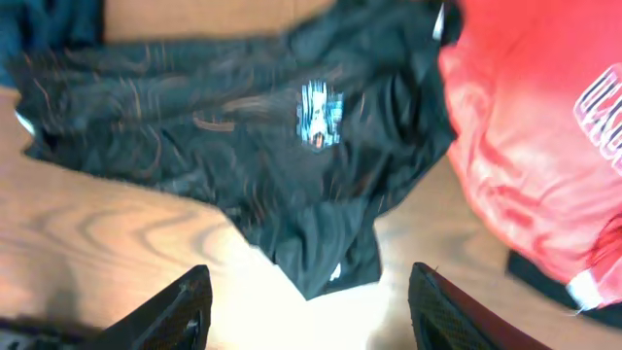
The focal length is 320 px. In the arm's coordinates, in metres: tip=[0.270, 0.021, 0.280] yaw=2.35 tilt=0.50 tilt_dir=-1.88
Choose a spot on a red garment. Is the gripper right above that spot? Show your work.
Red garment: at (532, 66)
Spot straight below the gripper: (368, 207)
Gap right in the picture ≈ 0.167 m
Gap up in the picture ≈ 0.151 m
Picture right, in the arm's axes = (cos(yaw), sin(yaw)) = (cos(2.35), sin(2.35)) = (-0.703, 0.711)
Picture up, in the arm's axes = (-sin(yaw), cos(yaw)) = (-0.711, -0.703)
Move = gap right × picture right + gap up × picture up = 0.167 × (-0.703, 0.711) + 0.151 × (-0.711, -0.703) = (-0.225, 0.013) m
Goal = tip + move = (0.270, 0.021) + (-0.225, 0.013) = (0.045, 0.034) m
Length of the move = √((-0.225)² + 0.013²) = 0.225 m
Lined up (within 0.02 m)? 0.225 ≥ 0.02, so no
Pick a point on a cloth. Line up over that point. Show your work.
Cloth: at (178, 117)
Spot straight below the gripper: (368, 207)
Gap right in the picture ≈ -0.267 m
Gap up in the picture ≈ 0.119 m
Picture right, in the arm's axes = (cos(yaw), sin(yaw)) = (cos(2.35), sin(2.35)) = (-0.703, 0.711)
Picture up, in the arm's axes = (-sin(yaw), cos(yaw)) = (-0.711, -0.703)
Move = gap right × picture right + gap up × picture up = -0.267 × (-0.703, 0.711) + 0.119 × (-0.711, -0.703) = (0.103, -0.273) m
Goal = tip + move = (0.270, 0.021) + (0.103, -0.273) = (0.373, -0.252) m
Length of the move = √(0.103² + (-0.273)²) = 0.292 m
Lined up already (within 0.02 m)? 0.292 ≥ 0.02, so no
